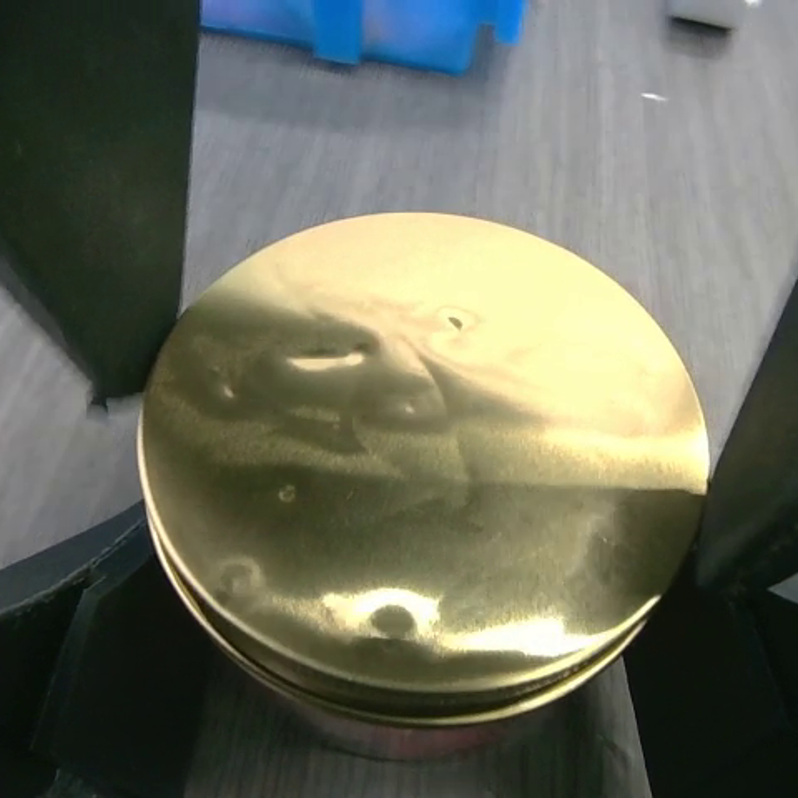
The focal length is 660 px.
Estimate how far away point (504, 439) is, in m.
0.089
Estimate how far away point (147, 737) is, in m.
0.098
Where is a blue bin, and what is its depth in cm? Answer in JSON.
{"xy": [426, 34], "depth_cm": 23.8}
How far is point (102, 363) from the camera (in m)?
0.092
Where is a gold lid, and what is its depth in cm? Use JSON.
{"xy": [423, 448], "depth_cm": 8.8}
